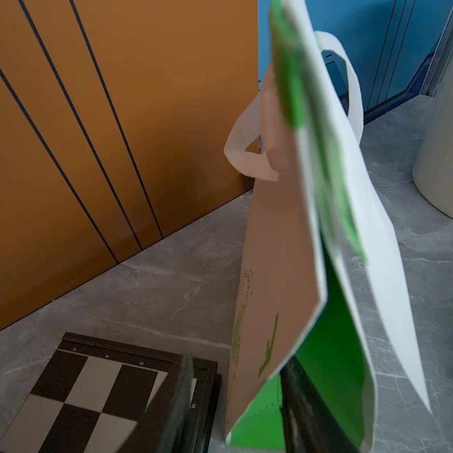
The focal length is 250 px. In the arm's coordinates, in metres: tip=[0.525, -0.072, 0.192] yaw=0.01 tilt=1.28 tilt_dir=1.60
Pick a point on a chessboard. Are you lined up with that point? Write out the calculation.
Chessboard: pixel (98, 384)
Where the gripper would land, going straight down: (254, 446)
Gap right in the image ≈ -0.133 m
Gap up in the image ≈ 0.035 m
Image right, in the arm's axes = (cos(yaw), sin(yaw)) = (cos(0.01), sin(0.01)) = (1.000, 0.010)
Image up, in the arm's axes = (-sin(yaw), cos(yaw)) = (-0.010, 1.000)
Move = gap right × image right + gap up × image up = -0.133 × (1.000, 0.010) + 0.035 × (-0.010, 1.000) = (-0.133, 0.034) m
Target = tip + move = (0.525, -0.072) + (-0.133, 0.034) = (0.392, -0.038) m
Length of the move = √((-0.133)² + 0.034²) = 0.137 m
Lined up (within 0.02 m)? 0.137 ≥ 0.02, so no
